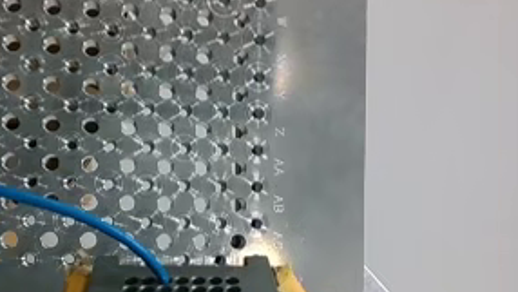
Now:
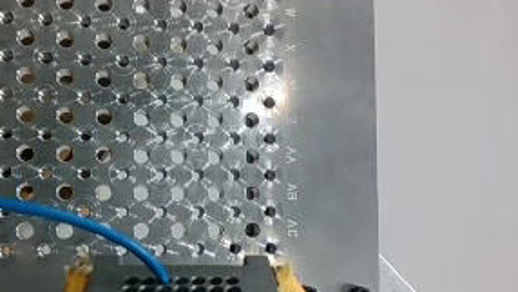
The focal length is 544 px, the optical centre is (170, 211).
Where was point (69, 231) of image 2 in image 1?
[55, 240]
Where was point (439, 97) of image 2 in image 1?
[430, 108]
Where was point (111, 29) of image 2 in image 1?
[99, 36]
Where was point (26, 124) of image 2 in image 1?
[11, 131]
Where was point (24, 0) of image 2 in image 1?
[10, 5]
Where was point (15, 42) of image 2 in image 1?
[1, 48]
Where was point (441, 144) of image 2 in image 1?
[430, 156]
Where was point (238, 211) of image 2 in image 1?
[224, 222]
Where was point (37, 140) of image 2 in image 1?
[22, 149]
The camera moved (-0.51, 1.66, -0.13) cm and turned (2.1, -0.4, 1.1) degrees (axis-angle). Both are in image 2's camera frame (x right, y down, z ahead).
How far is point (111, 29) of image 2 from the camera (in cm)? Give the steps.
Same point in image 1: (99, 36)
Lens distortion: small
With the camera's turn undone = (99, 36) rotated by (-2.1, 0.4, -1.1) degrees = (100, 59)
Disparity in y = 59 − 29 = 30 px
Pixels from centre = 59 − 211 = -152 px
Depth = (focal length × move down − pixels from centre × move ahead) ÷ disparity = (544 × 1.66 − (-152) × (-0.13)) ÷ 30 = (903.04 − 19.76) ÷ 30 = 883.28 ÷ 30 = 29.4 cm
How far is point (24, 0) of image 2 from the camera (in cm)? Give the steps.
Same point in image 1: (10, 5)
Lens distortion: small
With the camera's turn undone = (10, 5) rotated by (-2.1, 0.4, -1.1) degrees = (12, 31)
Disparity in y = 31 − 0 = 31 px
Pixels from centre = 31 − 211 = -180 px
Depth = (focal length × move down − pixels from centre × move ahead) ÷ disparity = (544 × 1.66 − (-180) × (-0.13)) ÷ 31 = (903.04 − 23.4) ÷ 31 = 879.64 ÷ 31 = 28.4 cm
